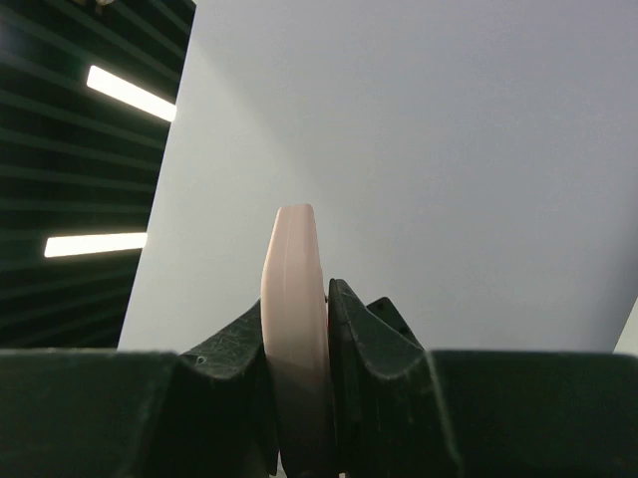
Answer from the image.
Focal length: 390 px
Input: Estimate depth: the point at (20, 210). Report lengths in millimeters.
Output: I'd estimate 2144 mm.
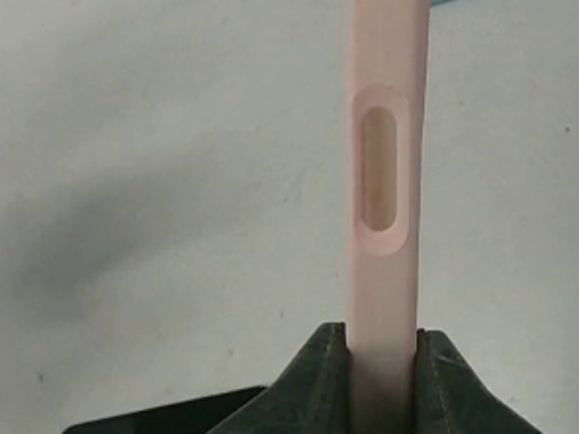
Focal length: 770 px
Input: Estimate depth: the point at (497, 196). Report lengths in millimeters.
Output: I'd estimate 411 mm.
